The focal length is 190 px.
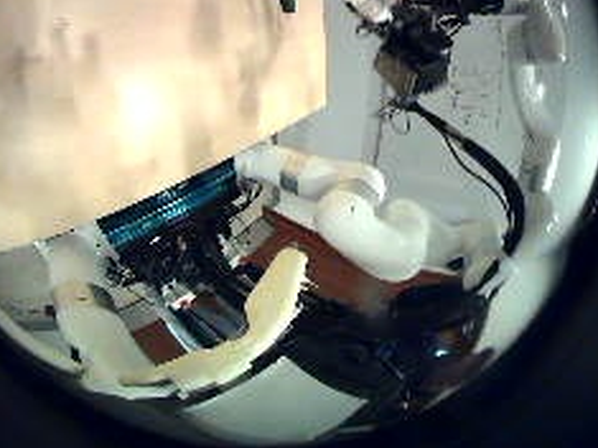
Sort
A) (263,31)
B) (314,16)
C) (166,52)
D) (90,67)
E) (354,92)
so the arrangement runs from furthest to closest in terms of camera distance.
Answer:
(354,92)
(314,16)
(263,31)
(166,52)
(90,67)

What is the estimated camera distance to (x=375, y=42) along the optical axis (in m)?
0.68

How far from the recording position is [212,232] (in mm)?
545

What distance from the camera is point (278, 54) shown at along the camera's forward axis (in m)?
0.32

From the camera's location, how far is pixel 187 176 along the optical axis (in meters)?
0.31

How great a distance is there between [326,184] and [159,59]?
35.9 centimetres

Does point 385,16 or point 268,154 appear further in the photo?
point 268,154

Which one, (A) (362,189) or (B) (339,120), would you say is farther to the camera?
(B) (339,120)

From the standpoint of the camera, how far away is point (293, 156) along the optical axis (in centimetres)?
41.5

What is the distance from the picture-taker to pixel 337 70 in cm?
87.8

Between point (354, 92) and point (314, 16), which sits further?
point (354, 92)

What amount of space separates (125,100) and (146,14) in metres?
0.12

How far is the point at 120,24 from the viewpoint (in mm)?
76

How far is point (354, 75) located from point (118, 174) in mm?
1167

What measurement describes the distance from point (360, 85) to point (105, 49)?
116.9 cm

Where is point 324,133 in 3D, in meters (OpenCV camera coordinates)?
(0.189, -0.582, 1.239)

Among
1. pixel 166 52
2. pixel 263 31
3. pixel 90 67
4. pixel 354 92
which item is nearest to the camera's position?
pixel 90 67

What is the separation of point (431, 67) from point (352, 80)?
104.3 centimetres

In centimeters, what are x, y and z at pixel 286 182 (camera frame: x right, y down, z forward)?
(-2.6, -8.7, 42.0)

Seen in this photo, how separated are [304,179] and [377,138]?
0.94 metres

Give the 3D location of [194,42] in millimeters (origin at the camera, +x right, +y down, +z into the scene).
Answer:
(-155, -245, 164)

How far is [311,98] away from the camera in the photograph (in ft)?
1.74

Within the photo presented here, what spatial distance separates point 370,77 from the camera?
847mm
